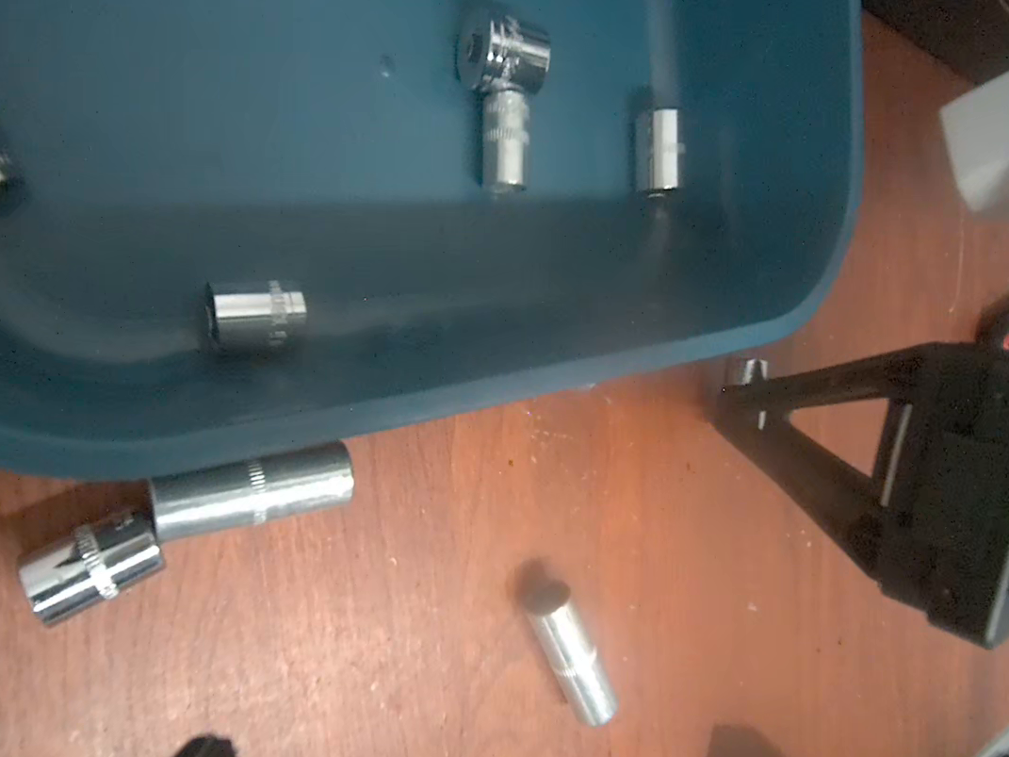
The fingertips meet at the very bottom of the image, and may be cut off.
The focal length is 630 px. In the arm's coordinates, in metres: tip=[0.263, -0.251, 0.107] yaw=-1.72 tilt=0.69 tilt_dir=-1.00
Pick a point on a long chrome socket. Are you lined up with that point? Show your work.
Long chrome socket: pixel (252, 492)
Going straight down, the gripper lands at: (299, 564)
Error right in the picture ≈ -0.016 m
Error up in the picture ≈ 0.023 m
Picture right, in the arm's axes = (cos(yaw), sin(yaw)) = (cos(-1.72), sin(-1.72)) = (-0.149, -0.989)
Picture up, in the arm's axes = (-sin(yaw), cos(yaw)) = (0.989, -0.149)
Move = error right · picture right + error up · picture up = -0.016 · (-0.149, -0.989) + 0.023 · (0.989, -0.149) = (0.025, 0.012) m
New position = tip + move = (0.263, -0.251) + (0.025, 0.012) = (0.288, -0.239) m
Distance to move = √(0.025² + 0.012²) = 0.028 m
Lined up (within 0.02 m)? 0.028 ≥ 0.02, so no
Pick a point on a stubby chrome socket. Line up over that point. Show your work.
Stubby chrome socket: pixel (90, 569)
Going straight down, the gripper lands at: (299, 564)
Error right in the picture ≈ -0.049 m
Error up in the picture ≈ 0.011 m
Picture right, in the arm's axes = (cos(yaw), sin(yaw)) = (cos(-1.72), sin(-1.72)) = (-0.149, -0.989)
Picture up, in the arm's axes = (-sin(yaw), cos(yaw)) = (0.989, -0.149)
Move = error right · picture right + error up · picture up = -0.049 · (-0.149, -0.989) + 0.011 · (0.989, -0.149) = (0.018, 0.047) m
New position = tip + move = (0.263, -0.251) + (0.018, 0.047) = (0.281, -0.204) m
Distance to move = √(0.018² + 0.047²) = 0.050 m
Lined up to begin with (within 0.02 m)? 0.050 ≥ 0.02, so no
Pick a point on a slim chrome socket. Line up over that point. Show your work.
Slim chrome socket: pixel (570, 642)
Going straight down, the gripper lands at: (299, 564)
Error right in the picture ≈ 0.086 m
Error up in the picture ≈ -0.036 m
Picture right, in the arm's axes = (cos(yaw), sin(yaw)) = (cos(-1.72), sin(-1.72)) = (-0.149, -0.989)
Picture up, in the arm's axes = (-sin(yaw), cos(yaw)) = (0.989, -0.149)
Move = error right · picture right + error up · picture up = 0.086 · (-0.149, -0.989) + (-0.036) · (0.989, -0.149) = (-0.048, -0.080) m
New position = tip + move = (0.263, -0.251) + (-0.048, -0.080) = (0.215, -0.331) m
Distance to move = √((-0.048)² + (-0.080)²) = 0.093 m
Lined up to begin with (within 0.02 m)? 0.093 ≥ 0.02, so no
